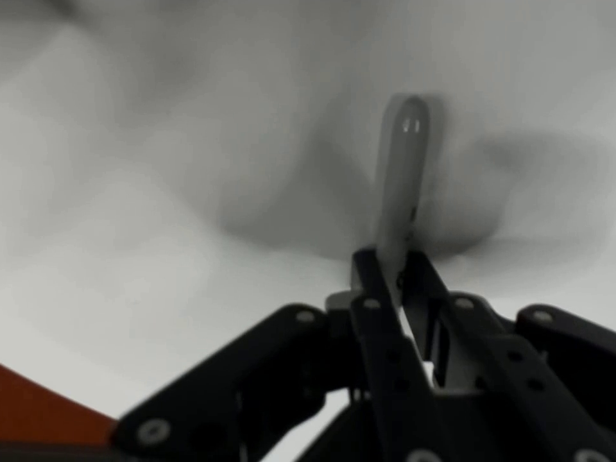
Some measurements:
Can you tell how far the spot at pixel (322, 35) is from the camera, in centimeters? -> 12.3 centimetres.
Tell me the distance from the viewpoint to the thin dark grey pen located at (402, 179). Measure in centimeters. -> 14.4 centimetres.
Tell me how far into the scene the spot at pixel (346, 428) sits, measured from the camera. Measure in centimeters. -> 8.6 centimetres.
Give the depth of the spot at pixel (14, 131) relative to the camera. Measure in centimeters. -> 13.9 centimetres.
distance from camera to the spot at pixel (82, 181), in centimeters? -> 14.9 centimetres.
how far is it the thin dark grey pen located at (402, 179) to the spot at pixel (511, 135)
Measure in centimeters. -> 3.3 centimetres.
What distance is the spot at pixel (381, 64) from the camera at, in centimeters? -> 12.7 centimetres.
